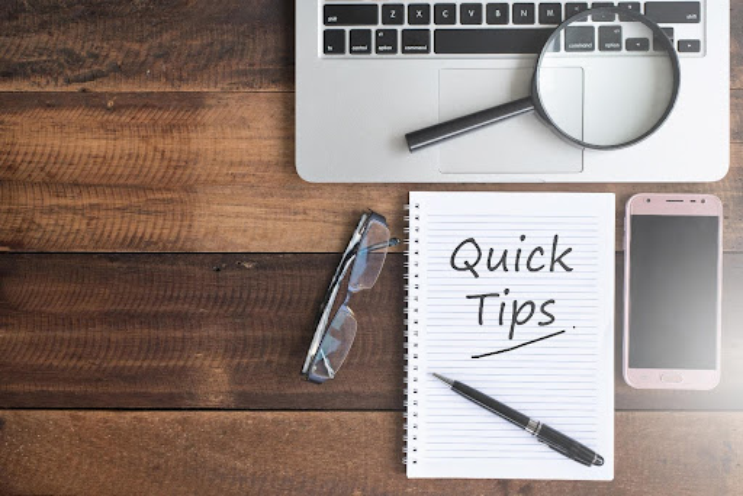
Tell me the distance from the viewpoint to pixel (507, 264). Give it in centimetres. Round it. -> 85
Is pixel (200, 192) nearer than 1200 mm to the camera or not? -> yes
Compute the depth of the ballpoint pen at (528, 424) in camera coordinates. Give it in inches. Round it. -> 33
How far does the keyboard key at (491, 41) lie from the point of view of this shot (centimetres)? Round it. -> 82
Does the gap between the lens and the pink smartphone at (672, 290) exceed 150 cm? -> no
